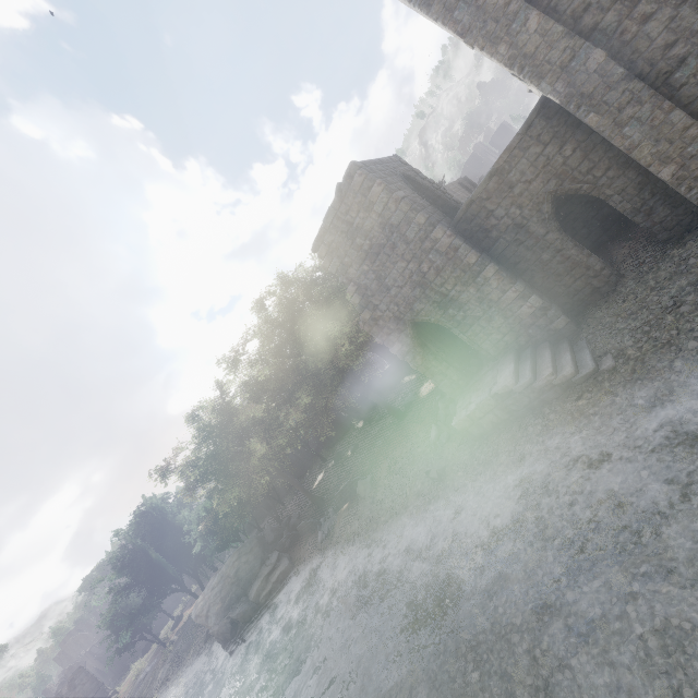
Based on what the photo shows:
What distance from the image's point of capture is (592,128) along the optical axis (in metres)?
10.4

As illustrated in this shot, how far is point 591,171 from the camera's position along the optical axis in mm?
11719

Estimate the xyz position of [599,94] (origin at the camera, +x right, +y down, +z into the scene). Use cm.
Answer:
(708, -720, 987)

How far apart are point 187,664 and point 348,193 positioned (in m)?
39.9

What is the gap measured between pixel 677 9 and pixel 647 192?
15.0ft

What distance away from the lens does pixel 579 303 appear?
1378cm

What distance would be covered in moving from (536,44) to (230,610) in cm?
3472

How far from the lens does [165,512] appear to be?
3591 cm

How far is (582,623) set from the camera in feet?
25.0

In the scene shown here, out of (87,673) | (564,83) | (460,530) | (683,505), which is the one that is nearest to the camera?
(683,505)

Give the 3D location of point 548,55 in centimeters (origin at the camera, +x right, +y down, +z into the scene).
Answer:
(565, -834, 991)

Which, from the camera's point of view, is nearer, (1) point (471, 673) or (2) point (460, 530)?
(1) point (471, 673)

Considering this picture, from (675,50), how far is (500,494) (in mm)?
13593

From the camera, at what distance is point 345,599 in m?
15.5

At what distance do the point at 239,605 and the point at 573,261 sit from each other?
29865mm

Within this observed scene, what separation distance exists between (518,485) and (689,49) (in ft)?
42.5

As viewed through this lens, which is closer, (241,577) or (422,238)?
(422,238)

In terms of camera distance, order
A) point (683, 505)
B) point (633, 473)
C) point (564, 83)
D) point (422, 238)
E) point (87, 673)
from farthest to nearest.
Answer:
1. point (87, 673)
2. point (422, 238)
3. point (564, 83)
4. point (633, 473)
5. point (683, 505)

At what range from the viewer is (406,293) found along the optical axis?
15.4 metres

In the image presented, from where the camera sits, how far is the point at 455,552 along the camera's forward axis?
40.2 ft

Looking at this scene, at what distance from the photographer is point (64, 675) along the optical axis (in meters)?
55.5

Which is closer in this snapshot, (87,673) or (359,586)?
(359,586)

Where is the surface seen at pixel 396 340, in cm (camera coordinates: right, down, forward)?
(227, -39, 1672)
